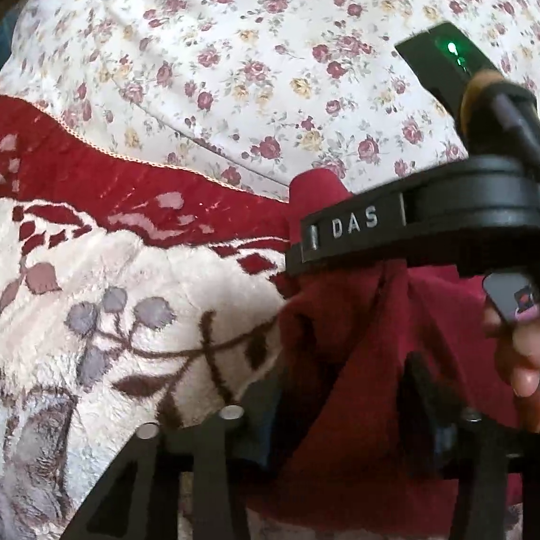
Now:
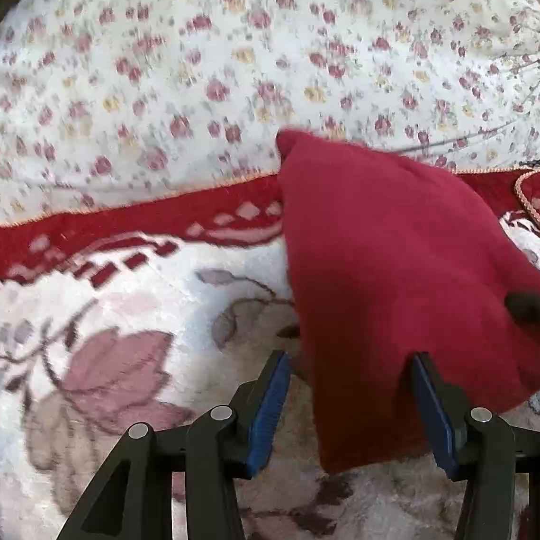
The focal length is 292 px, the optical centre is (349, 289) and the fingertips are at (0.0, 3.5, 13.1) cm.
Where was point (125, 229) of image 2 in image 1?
[283, 231]
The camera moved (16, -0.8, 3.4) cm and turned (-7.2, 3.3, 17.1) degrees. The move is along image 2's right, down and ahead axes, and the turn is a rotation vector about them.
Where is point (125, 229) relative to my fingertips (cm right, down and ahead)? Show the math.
Same point in image 1: (283, 231)
Lens distortion: too large to triangulate
Estimated depth ≈ 22.5 cm
Right of the camera ≈ -22.5 cm
Down from the camera ≈ -6.0 cm
From the fingertips = (right, down, depth) − fingertips = (-22.5, -6.0, 22.5) − (0.0, 3.5, 13.1) = (-22.5, -9.5, 9.4) cm
Between the fingers? no
